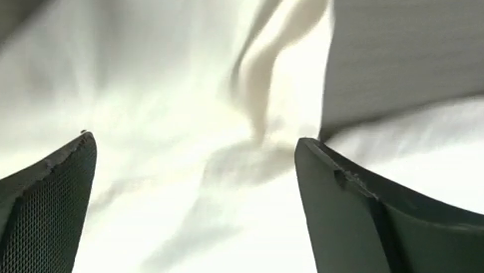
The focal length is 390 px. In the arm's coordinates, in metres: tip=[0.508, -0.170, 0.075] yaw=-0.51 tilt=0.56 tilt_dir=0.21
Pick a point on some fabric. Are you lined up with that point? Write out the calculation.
Fabric: pixel (181, 49)
Spot straight below the gripper: (155, 84)
Gap right in the picture ≈ 0.013 m
Gap up in the picture ≈ 0.015 m
Picture right, in the arm's axes = (cos(yaw), sin(yaw)) = (cos(-0.51), sin(-0.51)) = (0.873, -0.488)
Picture up, in the arm's axes = (-sin(yaw), cos(yaw)) = (0.488, 0.873)
Move = gap right × picture right + gap up × picture up = 0.013 × (0.873, -0.488) + 0.015 × (0.488, 0.873) = (0.019, 0.007) m
Goal = tip + move = (0.508, -0.170) + (0.019, 0.007) = (0.527, -0.163) m
Length of the move = √(0.019² + 0.007²) = 0.02025 m
Lined up (within 0.02 m)? 0.02025 ≥ 0.02, so no
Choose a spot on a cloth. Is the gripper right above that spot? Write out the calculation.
Cloth: pixel (456, 152)
Spot straight below the gripper: (155, 84)
Gap right in the picture ≈ 0.293 m
Gap up in the picture ≈ -0.142 m
Picture right, in the arm's axes = (cos(yaw), sin(yaw)) = (cos(-0.51), sin(-0.51)) = (0.873, -0.488)
Picture up, in the arm's axes = (-sin(yaw), cos(yaw)) = (0.488, 0.873)
Move = gap right × picture right + gap up × picture up = 0.293 × (0.873, -0.488) + (-0.142) × (0.488, 0.873) = (0.186, -0.267) m
Goal = tip + move = (0.508, -0.170) + (0.186, -0.267) = (0.694, -0.437) m
Length of the move = √(0.186² + (-0.267)²) = 0.325 m
Lined up (within 0.02 m)? 0.325 ≥ 0.02, so no
